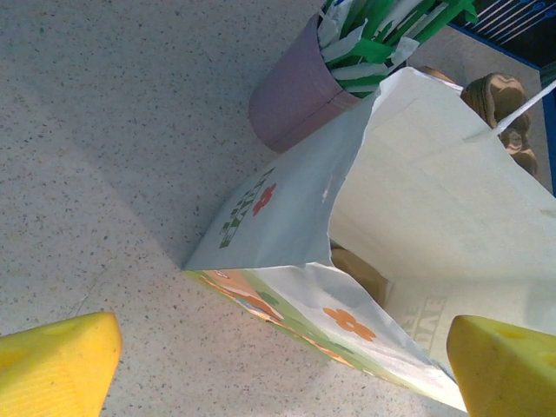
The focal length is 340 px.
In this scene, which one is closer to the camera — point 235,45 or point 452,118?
point 452,118

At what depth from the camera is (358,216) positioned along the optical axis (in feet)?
1.067

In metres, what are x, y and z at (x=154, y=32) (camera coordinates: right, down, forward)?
(-0.141, -0.200, 0.381)

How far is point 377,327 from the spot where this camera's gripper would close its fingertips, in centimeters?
6.1

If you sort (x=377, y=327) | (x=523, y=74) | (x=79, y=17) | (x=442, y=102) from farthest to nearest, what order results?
(x=523, y=74) > (x=79, y=17) > (x=442, y=102) > (x=377, y=327)

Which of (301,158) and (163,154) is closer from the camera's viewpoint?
(301,158)

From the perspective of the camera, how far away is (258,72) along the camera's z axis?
16.98 inches

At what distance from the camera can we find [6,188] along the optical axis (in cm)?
30.0

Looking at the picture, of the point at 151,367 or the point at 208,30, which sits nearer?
the point at 151,367

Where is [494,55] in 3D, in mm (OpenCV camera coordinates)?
(437, -308, 674)

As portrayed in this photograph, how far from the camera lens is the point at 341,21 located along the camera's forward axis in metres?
0.241

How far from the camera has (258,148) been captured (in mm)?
413

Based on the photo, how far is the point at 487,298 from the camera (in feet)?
0.929

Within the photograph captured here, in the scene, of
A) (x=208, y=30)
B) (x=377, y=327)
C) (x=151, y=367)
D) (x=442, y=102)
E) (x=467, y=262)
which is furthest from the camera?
(x=208, y=30)

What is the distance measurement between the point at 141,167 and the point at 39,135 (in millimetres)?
94

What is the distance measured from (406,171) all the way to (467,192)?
0.043 m

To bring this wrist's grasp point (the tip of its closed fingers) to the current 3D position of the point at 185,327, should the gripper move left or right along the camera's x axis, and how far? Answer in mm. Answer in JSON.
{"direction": "left", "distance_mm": 96}

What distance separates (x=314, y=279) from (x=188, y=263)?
0.226 m

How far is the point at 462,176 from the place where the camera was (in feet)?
0.706

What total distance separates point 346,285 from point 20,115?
0.346 meters

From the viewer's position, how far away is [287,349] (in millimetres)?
388

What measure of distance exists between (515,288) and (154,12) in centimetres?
45.7

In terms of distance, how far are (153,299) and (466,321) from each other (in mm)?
312

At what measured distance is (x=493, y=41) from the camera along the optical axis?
2.248 feet

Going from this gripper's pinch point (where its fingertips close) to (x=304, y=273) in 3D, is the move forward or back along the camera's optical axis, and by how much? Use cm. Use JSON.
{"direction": "forward", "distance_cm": 4.6}

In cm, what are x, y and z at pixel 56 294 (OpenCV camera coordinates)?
(-20.0, 7.8, 30.3)

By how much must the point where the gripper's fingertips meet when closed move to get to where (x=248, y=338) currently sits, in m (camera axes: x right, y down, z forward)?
(-0.034, 0.109, 0.278)
